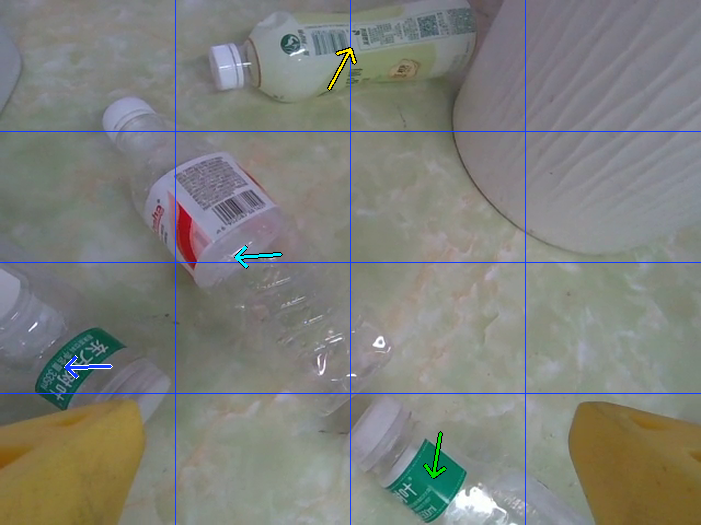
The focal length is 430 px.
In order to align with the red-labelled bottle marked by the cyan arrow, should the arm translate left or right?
Left.
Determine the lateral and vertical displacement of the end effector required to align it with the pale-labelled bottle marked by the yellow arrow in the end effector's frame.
Jog 0.6 centimetres left and 5.5 centimetres up.
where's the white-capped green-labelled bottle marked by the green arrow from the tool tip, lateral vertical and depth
About 3.9 centimetres right, 12.8 centimetres down and 6.8 centimetres forward.
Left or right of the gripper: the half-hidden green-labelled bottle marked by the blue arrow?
Left, no doubt.
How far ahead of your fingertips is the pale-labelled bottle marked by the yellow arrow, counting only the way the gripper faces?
Approx. 28.6 centimetres.
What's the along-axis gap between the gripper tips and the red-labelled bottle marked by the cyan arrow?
About 13.4 centimetres along the axis.
